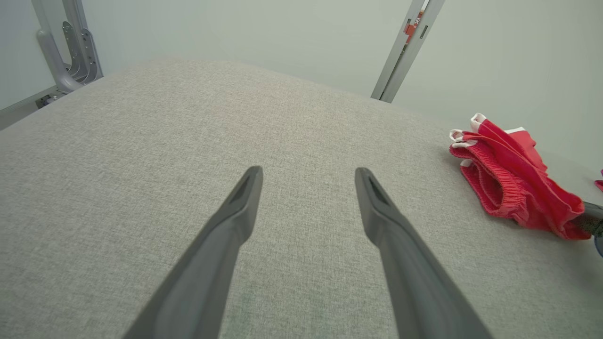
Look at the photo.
The extra depth of the surface at 323,71 over the garment at 511,181 is five hundred four millimetres.
The distance between the lens and the surface at 120,226 is one hundred sixty-four millimetres.
The distance between the lens and the surface at 515,239 is two hundred thirty-six millimetres.
As far as I can tell, the surface at 317,167 is two hundred forty-eight millimetres from the camera.
